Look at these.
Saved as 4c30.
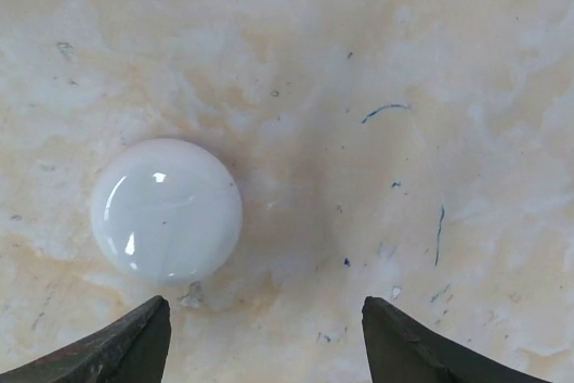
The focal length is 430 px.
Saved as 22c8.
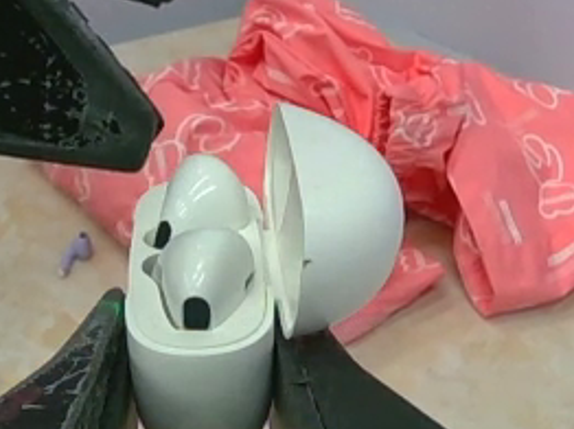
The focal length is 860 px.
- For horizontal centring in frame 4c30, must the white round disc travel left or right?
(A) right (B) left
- A
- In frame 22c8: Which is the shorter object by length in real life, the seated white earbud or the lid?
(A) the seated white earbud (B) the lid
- A
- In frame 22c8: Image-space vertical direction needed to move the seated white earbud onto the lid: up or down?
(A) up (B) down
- A
